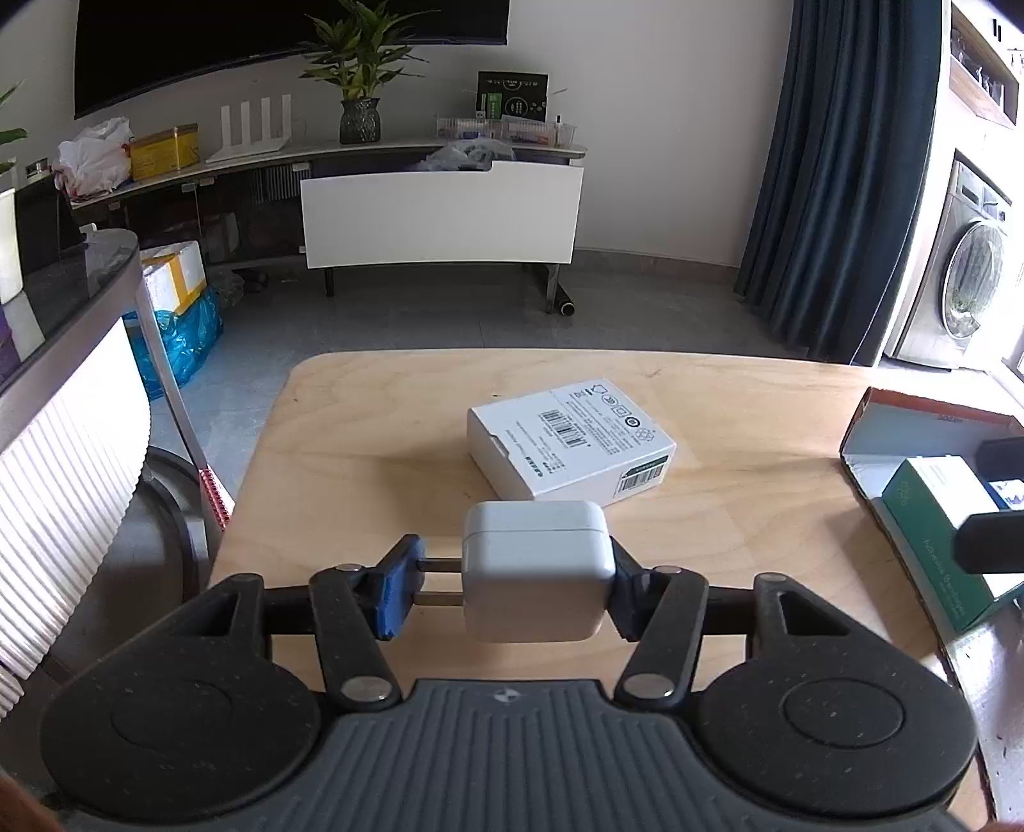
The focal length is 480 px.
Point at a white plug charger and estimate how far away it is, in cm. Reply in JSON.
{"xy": [535, 570], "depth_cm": 11.3}
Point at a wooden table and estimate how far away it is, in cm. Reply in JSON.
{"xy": [359, 474], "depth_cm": 22.5}
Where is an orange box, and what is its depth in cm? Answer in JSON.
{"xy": [896, 410], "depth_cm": 22.8}
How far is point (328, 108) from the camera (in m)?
1.026
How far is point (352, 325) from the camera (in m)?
1.121
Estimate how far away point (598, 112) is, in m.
1.156
